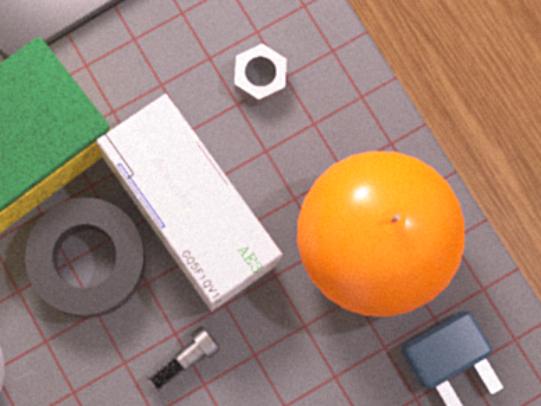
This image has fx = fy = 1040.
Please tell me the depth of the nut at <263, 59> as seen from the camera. 54.5 centimetres
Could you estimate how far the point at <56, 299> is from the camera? 50.4 centimetres
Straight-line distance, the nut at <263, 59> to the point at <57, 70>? 10.9 centimetres
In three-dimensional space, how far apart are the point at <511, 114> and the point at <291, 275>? 79.8 centimetres
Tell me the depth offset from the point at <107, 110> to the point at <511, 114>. 72.4 centimetres
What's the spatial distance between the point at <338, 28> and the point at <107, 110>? 13.1 centimetres
